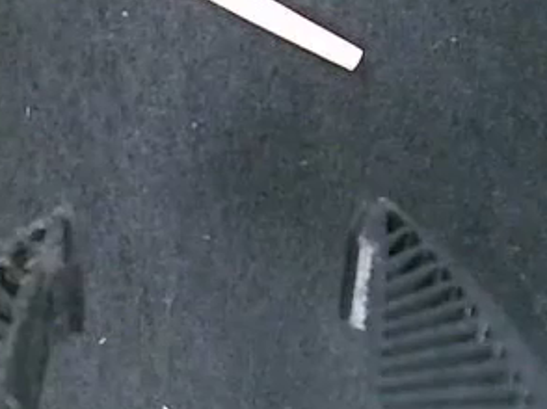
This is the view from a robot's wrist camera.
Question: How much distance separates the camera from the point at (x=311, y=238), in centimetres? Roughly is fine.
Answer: The camera is 18 centimetres from the point at (x=311, y=238).

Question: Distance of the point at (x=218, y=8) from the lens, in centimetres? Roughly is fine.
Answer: Its depth is about 17 centimetres.

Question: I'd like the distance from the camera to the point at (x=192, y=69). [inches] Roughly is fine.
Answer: Close to 7 inches.

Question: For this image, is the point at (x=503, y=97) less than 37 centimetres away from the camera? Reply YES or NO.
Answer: YES

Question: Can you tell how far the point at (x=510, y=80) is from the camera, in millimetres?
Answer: The point at (x=510, y=80) sits about 180 millimetres away.

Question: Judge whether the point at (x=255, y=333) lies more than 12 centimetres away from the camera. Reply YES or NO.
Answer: YES

